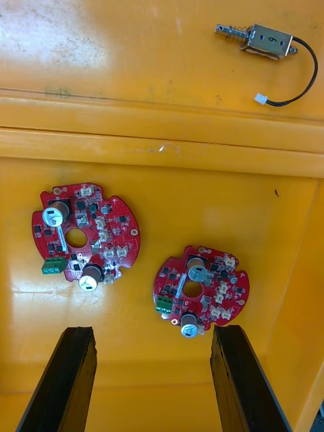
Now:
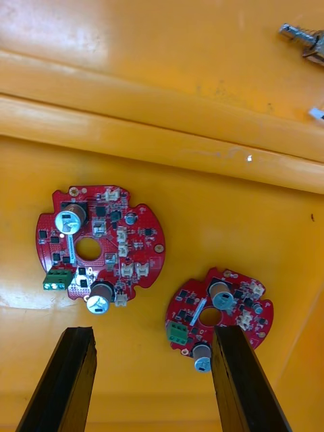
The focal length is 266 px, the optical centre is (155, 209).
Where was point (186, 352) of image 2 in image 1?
[175, 322]
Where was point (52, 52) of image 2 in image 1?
[23, 79]
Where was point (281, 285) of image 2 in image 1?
[257, 257]
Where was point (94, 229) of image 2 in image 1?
[77, 220]
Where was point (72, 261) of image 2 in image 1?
[64, 249]
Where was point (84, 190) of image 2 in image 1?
[65, 189]
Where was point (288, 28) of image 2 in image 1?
[221, 27]
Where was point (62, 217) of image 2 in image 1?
[47, 213]
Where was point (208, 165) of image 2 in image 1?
[145, 160]
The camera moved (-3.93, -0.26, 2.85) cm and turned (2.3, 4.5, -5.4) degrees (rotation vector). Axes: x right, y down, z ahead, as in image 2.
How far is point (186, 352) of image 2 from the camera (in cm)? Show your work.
Same point in image 1: (175, 322)
Lens distortion: small
Corrected for the turn = (175, 322) rotated by (-2.3, -4.5, 5.4) degrees = (143, 335)
Disparity in x = 143 − 186 = -43 px
Pixels from centre = 143 − 155 = -12 px
Depth = (focal length × move right − pixels from centre × move ahead) / disparity = (266 × (-3.93) − (-12) × 2.85) / (-43) = (-1045.38 − (-34.2)) / (-43) = -1011.18 / (-43) = 23.5 cm
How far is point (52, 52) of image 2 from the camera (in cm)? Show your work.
Same point in image 1: (23, 79)
Lens distortion: small
Corrected for the turn = (23, 79) rotated by (-2.3, -4.5, 5.4) degrees = (12, 74)
Disparity in x = 12 − 52 = -40 px
Pixels from centre = 12 − 155 = -143 px
Depth = (focal length × move right − pixels from centre × move ahead) / disparity = (266 × (-3.93) − (-143) × 2.85) / (-40) = (-1045.38 − (-407.55)) / (-40) = -637.83 / (-40) = 15.9 cm
